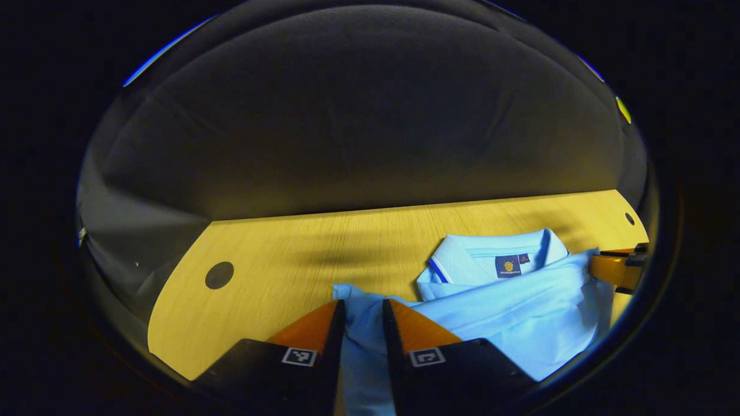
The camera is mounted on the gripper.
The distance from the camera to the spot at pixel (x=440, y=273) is 6.5 in.
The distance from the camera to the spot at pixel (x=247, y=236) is 10.4 in.
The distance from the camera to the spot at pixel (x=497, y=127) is 5.9 in.
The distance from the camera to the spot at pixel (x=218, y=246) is 9.8 in.
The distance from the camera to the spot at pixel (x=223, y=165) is 7.2 in.
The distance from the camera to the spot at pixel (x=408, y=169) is 8.2 in.
